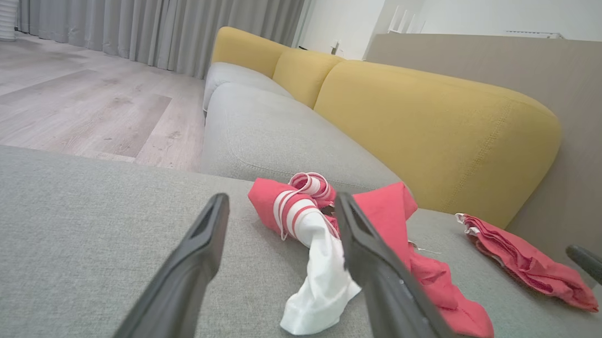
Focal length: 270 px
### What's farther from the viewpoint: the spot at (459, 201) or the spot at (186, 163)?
The spot at (186, 163)

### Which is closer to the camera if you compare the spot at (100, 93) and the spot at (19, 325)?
The spot at (19, 325)

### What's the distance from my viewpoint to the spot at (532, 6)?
122.6 centimeters

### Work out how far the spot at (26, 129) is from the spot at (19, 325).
128.4 centimeters

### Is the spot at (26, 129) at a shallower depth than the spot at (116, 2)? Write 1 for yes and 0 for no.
1

